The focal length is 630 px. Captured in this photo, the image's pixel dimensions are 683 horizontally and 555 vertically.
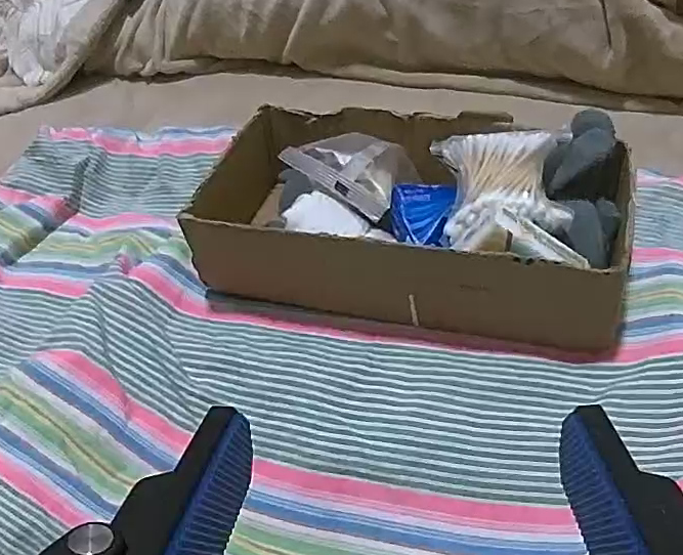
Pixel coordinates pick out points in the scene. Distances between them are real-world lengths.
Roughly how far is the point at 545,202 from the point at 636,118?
0.915 ft

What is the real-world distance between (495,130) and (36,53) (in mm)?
680

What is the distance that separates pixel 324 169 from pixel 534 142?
12.3 cm

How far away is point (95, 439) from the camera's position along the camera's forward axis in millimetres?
325

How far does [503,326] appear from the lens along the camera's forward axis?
1.098 feet

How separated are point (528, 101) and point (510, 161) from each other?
256 mm

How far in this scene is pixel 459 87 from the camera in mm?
590

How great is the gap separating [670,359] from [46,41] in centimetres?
81.1

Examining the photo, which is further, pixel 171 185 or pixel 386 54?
pixel 386 54

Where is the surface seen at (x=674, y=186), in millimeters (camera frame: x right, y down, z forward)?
(234, -63, 400)

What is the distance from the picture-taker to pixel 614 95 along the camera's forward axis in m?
0.544

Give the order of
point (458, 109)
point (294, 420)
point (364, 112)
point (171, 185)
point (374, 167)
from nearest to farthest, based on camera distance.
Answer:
point (294, 420) → point (374, 167) → point (364, 112) → point (171, 185) → point (458, 109)

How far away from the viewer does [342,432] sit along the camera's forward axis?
0.325 metres

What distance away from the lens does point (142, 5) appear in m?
0.693

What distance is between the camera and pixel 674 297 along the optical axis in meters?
0.331

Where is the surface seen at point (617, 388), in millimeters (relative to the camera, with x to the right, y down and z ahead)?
(143, 59, 304)

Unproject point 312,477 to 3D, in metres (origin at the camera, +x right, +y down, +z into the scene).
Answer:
(-0.016, 0.105, 0.321)

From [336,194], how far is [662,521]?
306 mm

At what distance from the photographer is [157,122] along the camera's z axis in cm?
64.3

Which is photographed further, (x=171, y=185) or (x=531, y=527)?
(x=171, y=185)

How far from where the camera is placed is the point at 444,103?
577mm

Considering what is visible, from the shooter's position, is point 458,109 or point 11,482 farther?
point 458,109

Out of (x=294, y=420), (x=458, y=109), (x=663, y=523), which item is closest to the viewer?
(x=663, y=523)
